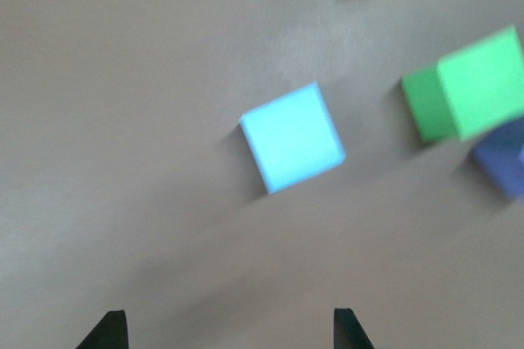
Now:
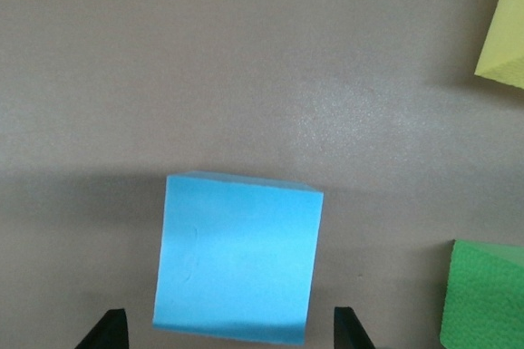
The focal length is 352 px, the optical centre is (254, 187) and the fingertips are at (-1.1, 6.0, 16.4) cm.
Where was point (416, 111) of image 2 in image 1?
[341, 21]
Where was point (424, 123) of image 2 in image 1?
[348, 25]
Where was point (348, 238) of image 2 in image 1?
[343, 109]
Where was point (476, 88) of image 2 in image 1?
out of view
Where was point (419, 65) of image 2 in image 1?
out of view
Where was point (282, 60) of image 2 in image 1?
[254, 33]
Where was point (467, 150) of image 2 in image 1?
[379, 27]
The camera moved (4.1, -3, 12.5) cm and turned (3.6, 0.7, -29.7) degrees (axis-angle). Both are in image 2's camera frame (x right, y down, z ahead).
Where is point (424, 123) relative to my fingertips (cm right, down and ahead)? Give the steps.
Same point in image 1: (348, 25)
Lens distortion: small
Corrected for the turn = (348, 25) rotated by (-3.6, -0.7, 29.7) degrees = (402, 115)
Parallax in x = 402 − 424 = -22 px
Pixels from centre = 402 − 254 = 148 px
Depth = (focal length × move right − pixels from centre × move ahead) / parallax = (352 × 4.1 − 148 × 12.5) / (-22) = (1443.2 − 1850) / (-22) = -406.8 / (-22) = 18.5 cm
Right of the camera = (x − centre x) × depth / focal length = (424 − 254) × 18.5 / 352 = 8.9 cm
Down from the camera = (y − centre y) × depth / focal length = (123 − 187) × 18.5 / 352 = -3.4 cm
Offset = (right, down, depth) − fingertips = (8.9, -3.4, 18.5) − (-1.1, 6.0, 16.4) = (10.0, -9.4, 2.1) cm
Would closing now pinch that exact spot? no
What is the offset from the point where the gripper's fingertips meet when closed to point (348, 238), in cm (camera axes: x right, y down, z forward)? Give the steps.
Same point in image 1: (343, 109)
Lens distortion: small
Corrected for the turn = (343, 109) rotated by (-3.6, -0.7, 29.7) degrees = (359, 184)
Parallax in y = 184 − 238 = -54 px
Pixels from centre = 184 − 187 = -3 px
Depth = (focal length × move down − pixels from centre × move ahead) / parallax = (352 × (-3) − (-3) × 12.5) / (-54) = (-1056 − (-37.5)) / (-54) = -1018.5 / (-54) = 18.9 cm
Right of the camera = (x − centre x) × depth / focal length = (348 − 254) × 18.9 / 352 = 5.0 cm
Down from the camera = (y − centre y) × depth / focal length = (238 − 187) × 18.9 / 352 = 2.7 cm
Offset = (right, down, depth) − fingertips = (5.0, 2.7, 18.9) − (-1.1, 6.0, 16.4) = (6.1, -3.3, 2.5) cm
Would closing now pinch that exact spot? no
